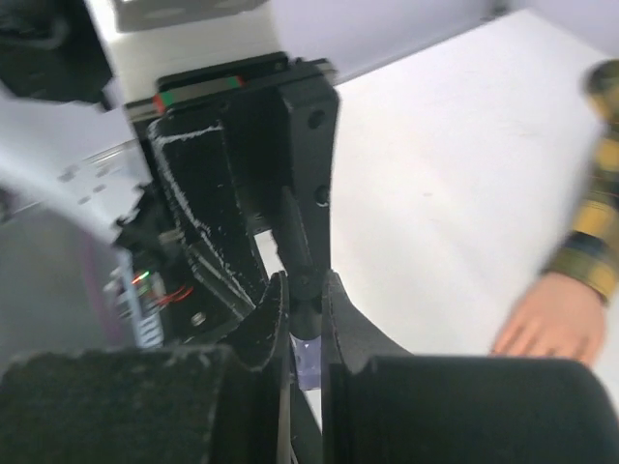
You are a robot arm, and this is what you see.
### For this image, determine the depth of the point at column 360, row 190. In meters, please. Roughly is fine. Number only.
0.56

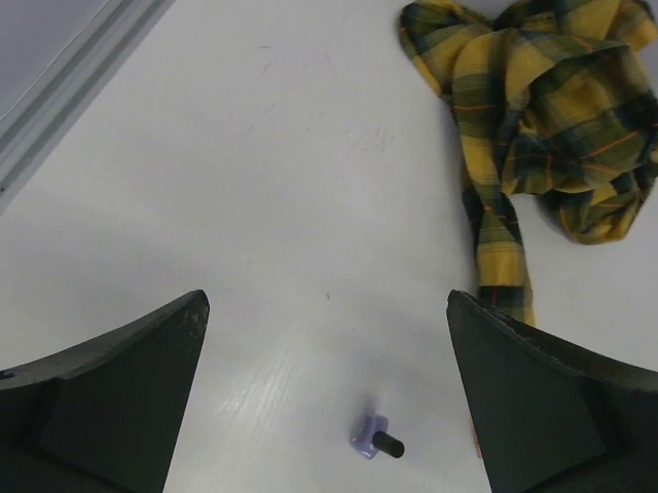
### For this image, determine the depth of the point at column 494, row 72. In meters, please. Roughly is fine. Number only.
0.46

